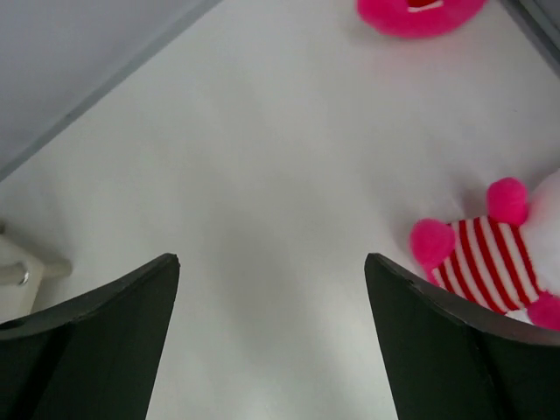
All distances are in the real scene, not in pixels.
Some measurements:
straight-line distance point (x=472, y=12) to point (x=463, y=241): 22 cm
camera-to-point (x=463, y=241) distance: 29 cm
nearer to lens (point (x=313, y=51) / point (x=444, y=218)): point (x=444, y=218)
